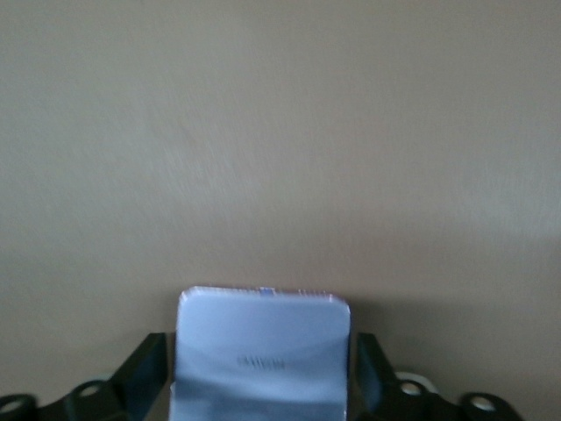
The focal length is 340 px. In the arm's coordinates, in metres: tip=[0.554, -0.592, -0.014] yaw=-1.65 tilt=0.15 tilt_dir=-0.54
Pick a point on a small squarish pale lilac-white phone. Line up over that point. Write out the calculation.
Small squarish pale lilac-white phone: pixel (261, 356)
Where the gripper would land: (261, 342)
Gap right in the image ~ 0.001 m
Gap up in the image ~ 0.004 m
Image right, in the arm's axes = (cos(yaw), sin(yaw)) = (cos(-1.65), sin(-1.65)) = (-0.079, -0.997)
Image up, in the arm's axes = (-sin(yaw), cos(yaw)) = (0.997, -0.079)
Move = gap right * image right + gap up * image up = 0.001 * (-0.079, -0.997) + 0.004 * (0.997, -0.079) = (0.004, -0.001) m
Goal = tip + move = (0.554, -0.592) + (0.004, -0.001) = (0.558, -0.593) m
Length of the move = sqrt(0.004**2 + (-0.001)**2) = 0.004 m
Lined up to begin with (within 0.02 m)? 0.004 < 0.02, so yes
